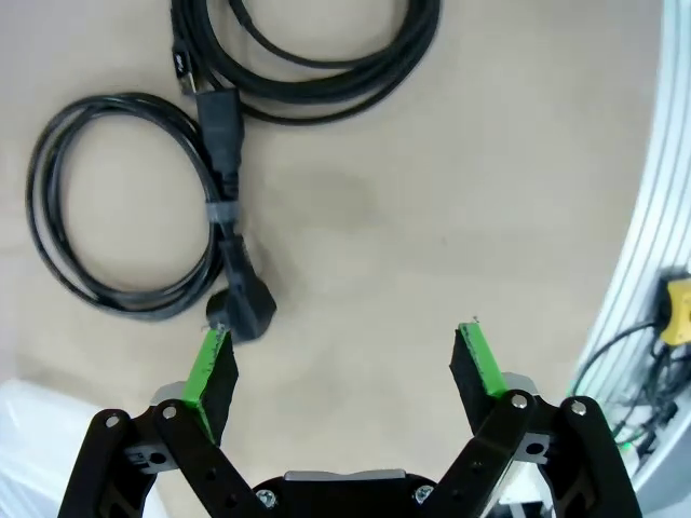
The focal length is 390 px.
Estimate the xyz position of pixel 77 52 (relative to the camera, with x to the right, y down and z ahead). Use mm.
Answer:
(-178, -141, 188)

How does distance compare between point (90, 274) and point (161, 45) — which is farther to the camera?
point (90, 274)

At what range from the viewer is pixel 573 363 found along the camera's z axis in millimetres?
280

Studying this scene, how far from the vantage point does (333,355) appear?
27.3 centimetres

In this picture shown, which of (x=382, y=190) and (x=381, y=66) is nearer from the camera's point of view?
(x=381, y=66)

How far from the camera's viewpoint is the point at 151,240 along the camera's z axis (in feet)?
0.79

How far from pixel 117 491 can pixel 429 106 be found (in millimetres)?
225

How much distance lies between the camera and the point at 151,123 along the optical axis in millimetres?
210

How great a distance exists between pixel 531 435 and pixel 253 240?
19.3 cm

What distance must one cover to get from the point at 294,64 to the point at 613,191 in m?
0.23

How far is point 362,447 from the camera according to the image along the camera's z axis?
0.31 m

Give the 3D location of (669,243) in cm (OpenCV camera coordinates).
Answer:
(43.0, -2.9, 39.0)

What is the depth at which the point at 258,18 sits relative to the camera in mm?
188

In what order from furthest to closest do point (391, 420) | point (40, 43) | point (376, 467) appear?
point (376, 467) → point (391, 420) → point (40, 43)

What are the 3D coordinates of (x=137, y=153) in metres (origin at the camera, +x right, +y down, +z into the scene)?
(-0.131, -0.070, 0.217)

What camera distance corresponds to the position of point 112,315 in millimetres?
262

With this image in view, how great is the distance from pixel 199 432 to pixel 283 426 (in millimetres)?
233

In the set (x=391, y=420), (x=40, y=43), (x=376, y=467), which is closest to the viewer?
(x=40, y=43)

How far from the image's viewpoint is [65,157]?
0.21m

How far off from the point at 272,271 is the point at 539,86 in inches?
8.04

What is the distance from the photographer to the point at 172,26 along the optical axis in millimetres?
182

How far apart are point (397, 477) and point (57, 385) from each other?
0.37 metres
